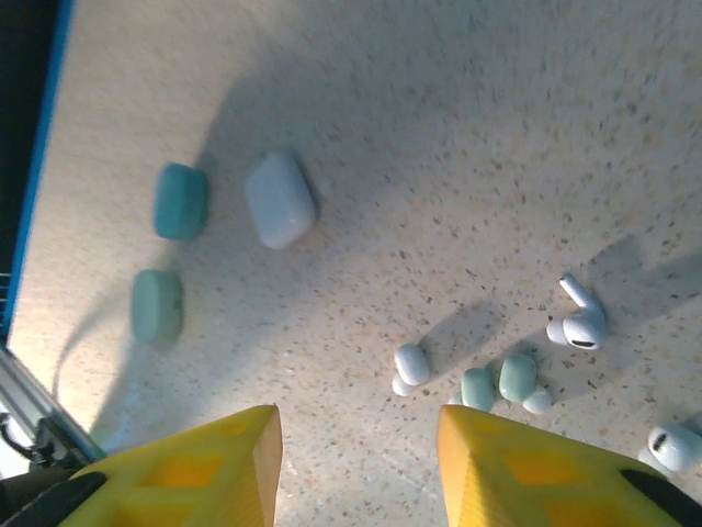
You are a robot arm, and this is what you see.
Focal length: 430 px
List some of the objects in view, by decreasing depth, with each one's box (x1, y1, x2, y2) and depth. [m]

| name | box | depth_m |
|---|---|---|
| white earbud | [546, 273, 608, 349] | 0.173 |
| white earbud | [639, 424, 702, 473] | 0.154 |

